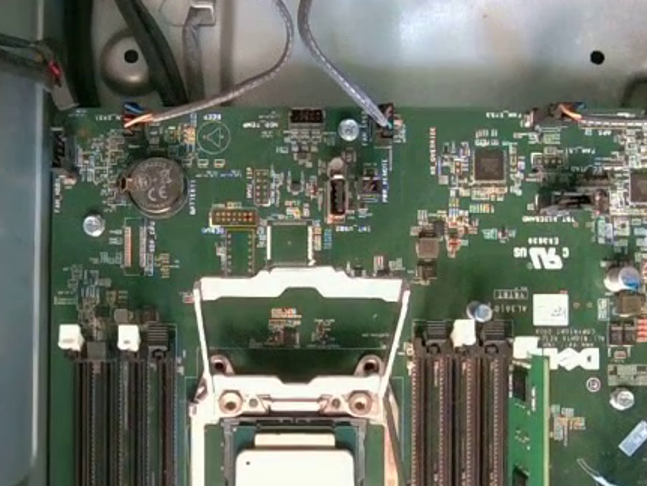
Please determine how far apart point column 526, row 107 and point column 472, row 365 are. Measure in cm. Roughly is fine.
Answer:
Close to 11 centimeters.
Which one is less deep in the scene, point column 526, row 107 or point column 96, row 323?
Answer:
Going with point column 96, row 323.
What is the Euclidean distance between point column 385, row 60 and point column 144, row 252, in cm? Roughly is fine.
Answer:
Around 12 centimeters.
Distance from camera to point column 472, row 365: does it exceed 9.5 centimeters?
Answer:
yes
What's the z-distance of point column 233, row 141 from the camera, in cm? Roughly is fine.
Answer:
It's 22 centimeters away.
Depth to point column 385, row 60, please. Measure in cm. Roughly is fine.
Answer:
Looks like 24 centimeters.
